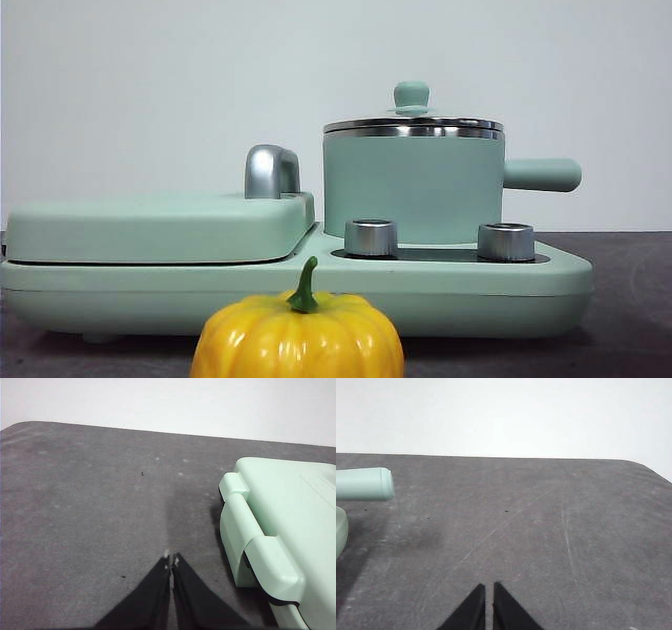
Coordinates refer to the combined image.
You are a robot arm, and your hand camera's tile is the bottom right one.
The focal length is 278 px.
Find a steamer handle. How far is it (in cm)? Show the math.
Location: (344, 484)
Endpoints: (344, 470), (346, 500)
Apparent size = √((346 − 344)² + (500 − 470)²) = 30 px
Actual size ≈ 2.8 cm
Depth = focal length × actual size / apparent size = 278 × 2.8 / 30 = 25.9 cm
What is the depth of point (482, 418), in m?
0.67
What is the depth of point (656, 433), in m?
0.71
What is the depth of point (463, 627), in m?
0.08
